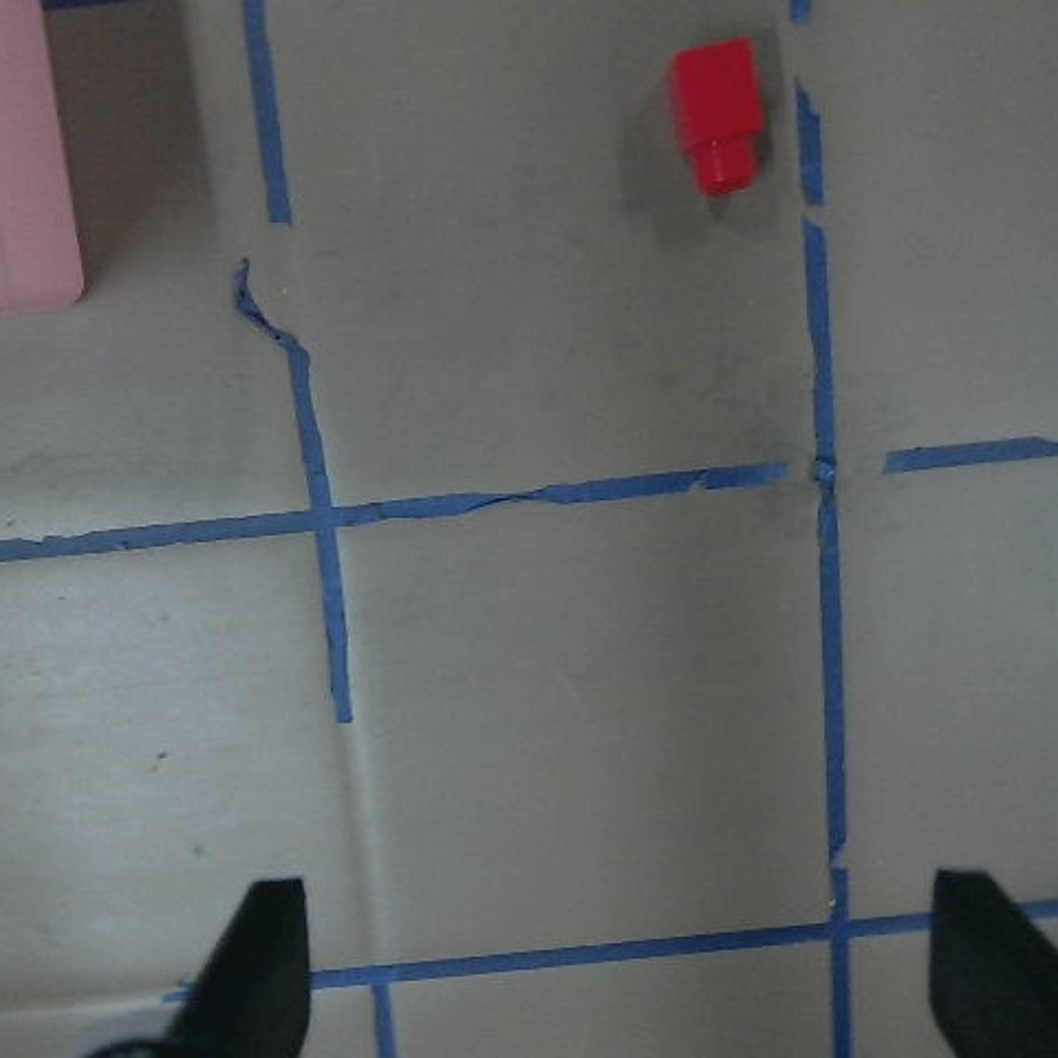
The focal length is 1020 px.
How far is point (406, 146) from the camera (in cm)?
45.0
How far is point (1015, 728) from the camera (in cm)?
50.7
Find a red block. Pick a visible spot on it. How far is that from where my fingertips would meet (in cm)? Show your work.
Where the fingertips would meet: at (615, 905), depth: about 16.0 cm
Red block: at (717, 104), depth: about 42.0 cm
Forward = object depth - fingertip depth = 42.0 - 16.0 = 26.0 cm
Right of the fingertips: about 6.0 cm
Down from the fingertips: about -23.2 cm
Straight-line distance = sqrt(forward^2 + right^2 + down^2) = sqrt(26.0^2 + 6.0^2 + (-23.2)^2) = 35.4 cm
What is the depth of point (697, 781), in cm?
50.9
